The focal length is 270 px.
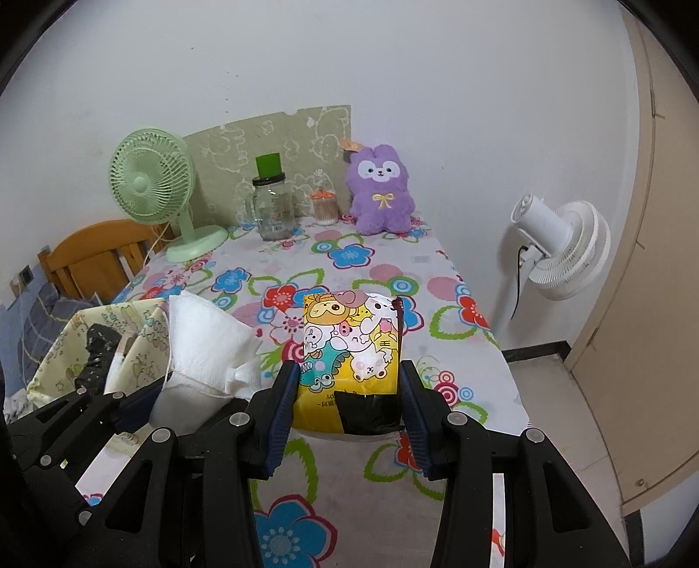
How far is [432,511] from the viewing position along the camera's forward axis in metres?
0.156

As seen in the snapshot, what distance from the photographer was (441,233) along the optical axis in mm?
708

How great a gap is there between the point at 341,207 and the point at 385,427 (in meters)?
0.637

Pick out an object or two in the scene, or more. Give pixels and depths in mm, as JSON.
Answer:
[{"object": "cartoon tissue pack", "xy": [351, 349], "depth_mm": 117}]

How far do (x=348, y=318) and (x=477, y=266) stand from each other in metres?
0.767

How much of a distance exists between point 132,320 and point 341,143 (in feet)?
1.848

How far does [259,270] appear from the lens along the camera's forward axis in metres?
0.466

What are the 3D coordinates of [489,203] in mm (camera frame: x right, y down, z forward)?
(397, -269, 644)

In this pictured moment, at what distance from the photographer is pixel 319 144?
1.864ft

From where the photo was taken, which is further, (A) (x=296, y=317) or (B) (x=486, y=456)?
(A) (x=296, y=317)

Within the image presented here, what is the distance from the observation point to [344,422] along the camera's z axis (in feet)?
0.328

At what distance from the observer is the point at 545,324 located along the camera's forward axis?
94.1cm

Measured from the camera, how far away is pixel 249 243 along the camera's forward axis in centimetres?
56.7

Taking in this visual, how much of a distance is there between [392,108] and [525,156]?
1.296 feet

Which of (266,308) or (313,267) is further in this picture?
(313,267)

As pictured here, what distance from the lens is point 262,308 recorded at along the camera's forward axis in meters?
0.378

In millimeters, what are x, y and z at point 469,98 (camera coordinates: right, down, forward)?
(301, -495, 474)

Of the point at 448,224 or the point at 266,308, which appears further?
the point at 448,224
